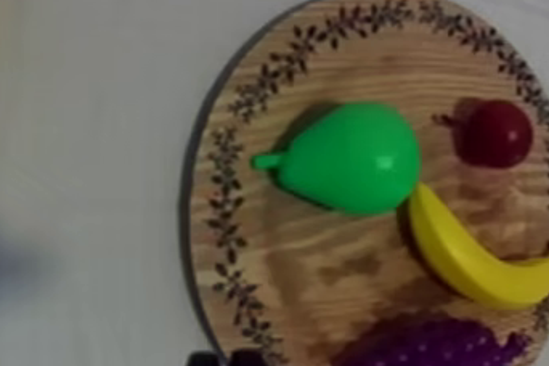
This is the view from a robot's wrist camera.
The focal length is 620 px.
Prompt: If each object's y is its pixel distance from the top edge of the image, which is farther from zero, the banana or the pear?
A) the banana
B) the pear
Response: A

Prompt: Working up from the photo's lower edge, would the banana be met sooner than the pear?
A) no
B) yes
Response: B

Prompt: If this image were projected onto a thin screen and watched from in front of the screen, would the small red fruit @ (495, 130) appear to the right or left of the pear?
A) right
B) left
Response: A

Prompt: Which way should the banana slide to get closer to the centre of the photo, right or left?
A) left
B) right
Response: A

